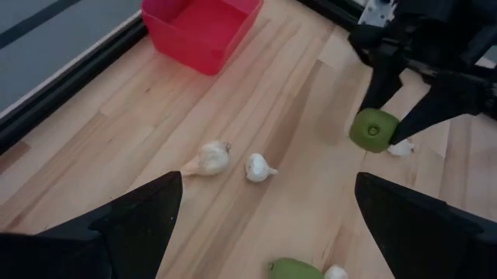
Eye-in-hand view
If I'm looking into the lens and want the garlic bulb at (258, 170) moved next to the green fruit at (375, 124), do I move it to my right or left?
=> Left.
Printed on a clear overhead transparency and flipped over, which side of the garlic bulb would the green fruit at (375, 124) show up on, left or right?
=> Left.
